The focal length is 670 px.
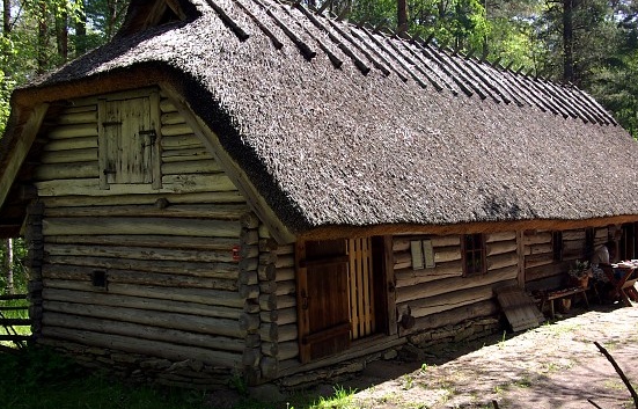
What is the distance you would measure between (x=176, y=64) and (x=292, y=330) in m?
3.61

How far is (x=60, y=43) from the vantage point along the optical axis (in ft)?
69.5

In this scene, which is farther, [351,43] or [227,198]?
[351,43]

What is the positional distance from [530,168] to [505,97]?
2820 millimetres

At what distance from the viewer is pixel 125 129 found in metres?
9.41

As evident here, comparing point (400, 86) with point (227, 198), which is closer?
point (227, 198)

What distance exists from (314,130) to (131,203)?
9.73 ft

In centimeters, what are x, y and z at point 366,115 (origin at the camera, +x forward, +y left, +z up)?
(985, -71, 132)

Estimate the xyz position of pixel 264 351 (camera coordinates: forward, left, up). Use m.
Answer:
(8.25, 0.67, -1.82)

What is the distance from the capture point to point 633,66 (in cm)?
3131

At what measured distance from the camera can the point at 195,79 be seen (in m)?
7.89

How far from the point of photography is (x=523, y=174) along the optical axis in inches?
471

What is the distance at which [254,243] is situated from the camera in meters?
8.30

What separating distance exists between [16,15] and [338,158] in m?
16.0

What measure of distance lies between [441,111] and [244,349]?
580cm

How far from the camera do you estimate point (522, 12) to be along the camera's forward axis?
3896cm

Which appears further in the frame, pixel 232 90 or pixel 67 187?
pixel 67 187

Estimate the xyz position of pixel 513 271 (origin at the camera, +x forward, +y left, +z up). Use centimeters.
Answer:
(1293, -380, -131)

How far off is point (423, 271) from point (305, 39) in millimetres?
4147

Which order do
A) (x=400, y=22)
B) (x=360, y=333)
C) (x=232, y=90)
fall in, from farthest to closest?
(x=400, y=22) → (x=360, y=333) → (x=232, y=90)

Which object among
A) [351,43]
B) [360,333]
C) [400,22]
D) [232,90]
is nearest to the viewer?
[232,90]

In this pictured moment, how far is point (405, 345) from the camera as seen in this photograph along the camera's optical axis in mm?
10317

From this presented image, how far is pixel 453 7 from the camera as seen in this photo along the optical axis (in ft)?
97.3
